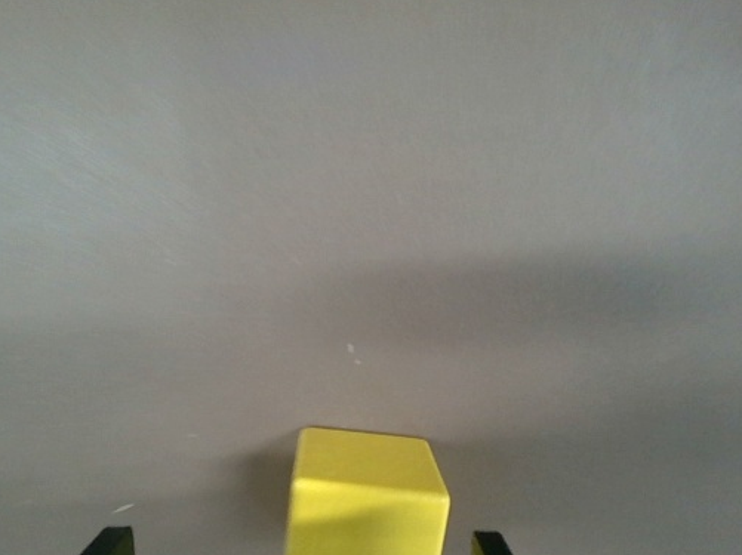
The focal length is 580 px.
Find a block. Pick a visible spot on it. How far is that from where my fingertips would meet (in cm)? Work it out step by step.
Where the fingertips would meet: pixel (308, 545), depth ≈ 16.4 cm
Block: pixel (369, 500), depth ≈ 17.8 cm
Forward = object depth - fingertip depth = 17.8 - 16.4 = 1.4 cm
Right of the fingertips ≈ 1.8 cm
Down from the fingertips ≈ -0.9 cm
Total distance = √(forward² + right² + down²) = √(1.4² + 1.8² + (-0.9)²) = 2.5 cm
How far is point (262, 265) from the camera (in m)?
0.208
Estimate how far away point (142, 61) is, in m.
0.194
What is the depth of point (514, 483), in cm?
22.6
